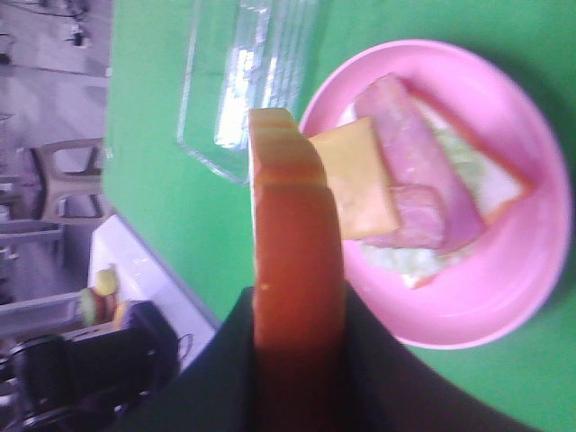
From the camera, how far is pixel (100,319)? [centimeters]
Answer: Around 135 cm
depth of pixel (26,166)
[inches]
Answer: Around 88 in
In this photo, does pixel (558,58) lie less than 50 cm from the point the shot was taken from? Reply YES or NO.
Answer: YES
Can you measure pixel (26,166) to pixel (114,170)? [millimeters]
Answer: Around 1778 mm
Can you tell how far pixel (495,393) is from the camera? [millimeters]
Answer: Around 305 mm
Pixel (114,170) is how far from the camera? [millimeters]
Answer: Around 756 mm
